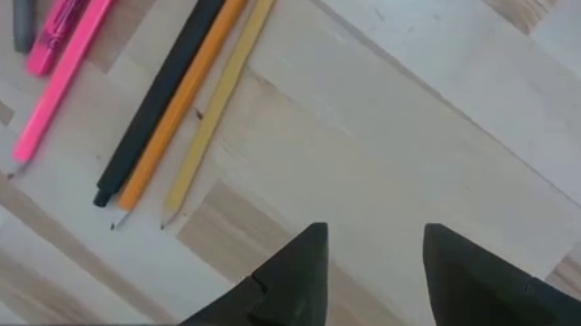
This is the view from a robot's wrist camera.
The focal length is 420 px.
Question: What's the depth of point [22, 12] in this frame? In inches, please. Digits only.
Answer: 8.5

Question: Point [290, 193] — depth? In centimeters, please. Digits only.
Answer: 20.6

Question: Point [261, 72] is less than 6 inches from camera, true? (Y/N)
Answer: N

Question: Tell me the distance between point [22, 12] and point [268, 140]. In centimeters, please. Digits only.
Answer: 13.3

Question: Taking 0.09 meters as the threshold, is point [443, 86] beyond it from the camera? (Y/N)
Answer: Y

